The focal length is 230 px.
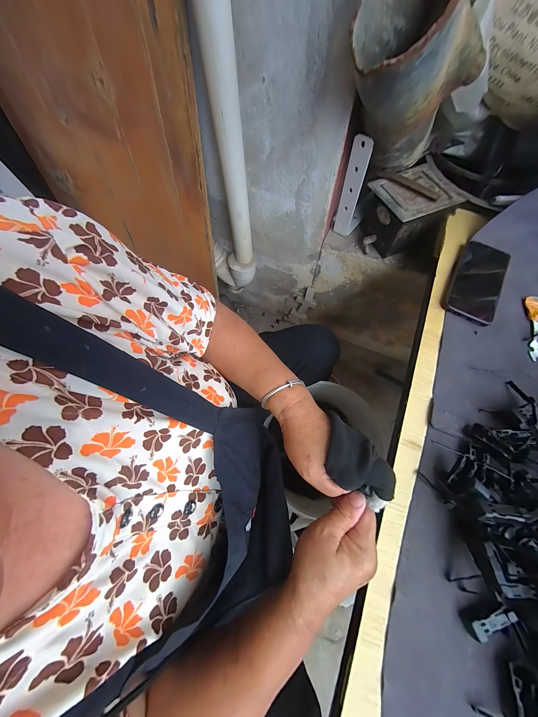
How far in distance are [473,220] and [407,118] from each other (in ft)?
0.84

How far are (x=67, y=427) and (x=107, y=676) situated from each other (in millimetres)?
158

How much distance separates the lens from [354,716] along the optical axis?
22.1 centimetres

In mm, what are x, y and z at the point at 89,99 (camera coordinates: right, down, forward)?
(-317, -457, 401)

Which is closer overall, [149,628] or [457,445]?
[149,628]

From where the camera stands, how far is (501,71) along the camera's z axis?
336 millimetres

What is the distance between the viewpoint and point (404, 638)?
245 mm

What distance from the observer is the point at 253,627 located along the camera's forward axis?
0.675 ft

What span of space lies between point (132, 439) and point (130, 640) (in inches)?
5.52

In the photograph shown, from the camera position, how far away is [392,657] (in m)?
0.24

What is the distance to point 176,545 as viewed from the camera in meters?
0.21

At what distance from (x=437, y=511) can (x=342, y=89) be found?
23.34 inches

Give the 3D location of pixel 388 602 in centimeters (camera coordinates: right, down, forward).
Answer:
(13.2, 26.9, 25.1)

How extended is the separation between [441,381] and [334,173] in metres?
0.41

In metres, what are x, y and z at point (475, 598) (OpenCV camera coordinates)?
(0.227, 0.264, 0.250)

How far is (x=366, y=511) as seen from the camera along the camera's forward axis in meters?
0.23

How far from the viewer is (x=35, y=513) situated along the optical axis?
13.3 centimetres

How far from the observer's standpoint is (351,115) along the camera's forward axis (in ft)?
1.15

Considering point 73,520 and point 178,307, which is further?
point 178,307

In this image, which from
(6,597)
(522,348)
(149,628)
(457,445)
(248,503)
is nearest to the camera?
(6,597)

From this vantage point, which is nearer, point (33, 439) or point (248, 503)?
point (33, 439)

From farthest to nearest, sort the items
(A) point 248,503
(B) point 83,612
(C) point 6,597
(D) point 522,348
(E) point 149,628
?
(D) point 522,348 > (A) point 248,503 > (E) point 149,628 > (B) point 83,612 > (C) point 6,597

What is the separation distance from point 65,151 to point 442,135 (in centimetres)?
82.1
